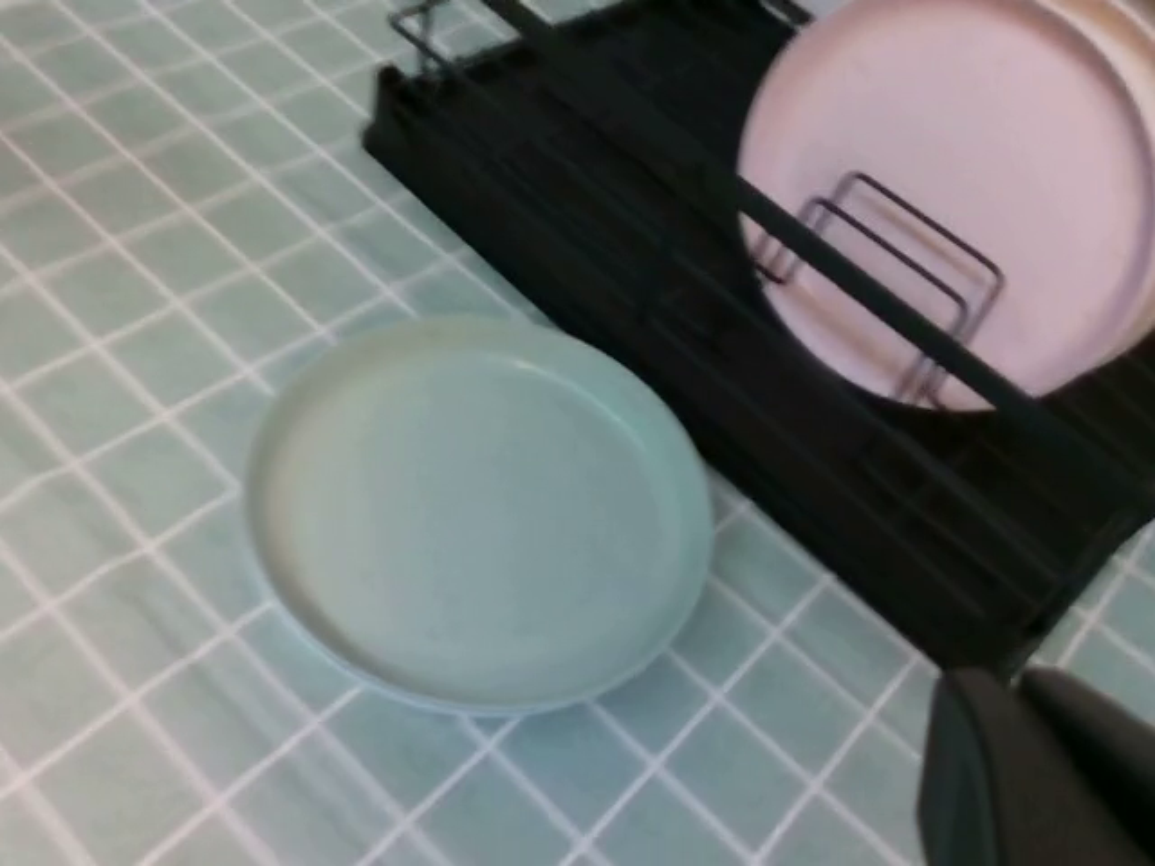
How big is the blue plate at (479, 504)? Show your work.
Physical size ≈ 18.7 cm
Edges: (248, 515), (710, 515)
Size in pixels = 710 - 248 = 462 px
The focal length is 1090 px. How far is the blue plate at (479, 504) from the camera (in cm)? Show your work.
Depth = focal length * physical size / size in pixels = 1090 * 18.7 / 462 = 44.1 cm
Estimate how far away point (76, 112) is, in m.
0.553
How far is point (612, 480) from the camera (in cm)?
48.0
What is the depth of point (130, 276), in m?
0.500
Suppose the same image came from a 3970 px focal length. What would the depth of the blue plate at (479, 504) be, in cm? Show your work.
Depth = focal length * physical size / size in pixels = 3970 * 18.7 / 462 = 160.7 cm
